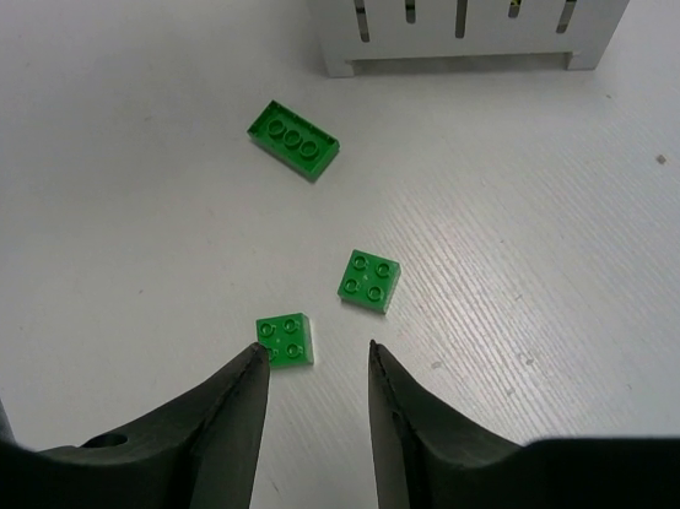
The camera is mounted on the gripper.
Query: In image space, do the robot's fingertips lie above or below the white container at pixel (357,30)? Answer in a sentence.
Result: In the photo, the robot's fingertips are below the white container at pixel (357,30).
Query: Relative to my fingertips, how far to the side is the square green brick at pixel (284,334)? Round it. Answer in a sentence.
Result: The horizontal offset in the image from the tool tip to the square green brick at pixel (284,334) is 3 cm left.
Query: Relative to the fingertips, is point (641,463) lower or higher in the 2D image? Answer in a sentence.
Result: Point (641,463) is lower in the 2D image.
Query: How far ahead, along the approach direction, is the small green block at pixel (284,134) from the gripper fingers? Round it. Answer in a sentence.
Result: The forward offset of the small green block at pixel (284,134) from the gripper's fingertips along the tool axis is 23 cm.
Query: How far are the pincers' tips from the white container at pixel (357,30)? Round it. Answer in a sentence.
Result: Distance from the claw tips to the white container is estimated at 26 cm.
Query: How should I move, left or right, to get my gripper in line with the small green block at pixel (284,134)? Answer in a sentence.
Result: The side of the gripper that the small green block at pixel (284,134) is on is the left.
